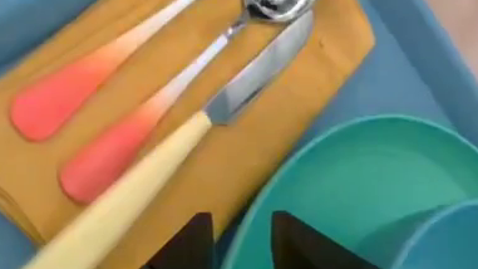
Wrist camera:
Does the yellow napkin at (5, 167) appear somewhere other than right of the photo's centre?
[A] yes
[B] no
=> [A] yes
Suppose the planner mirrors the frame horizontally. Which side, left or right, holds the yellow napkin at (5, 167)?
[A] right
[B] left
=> [A] right
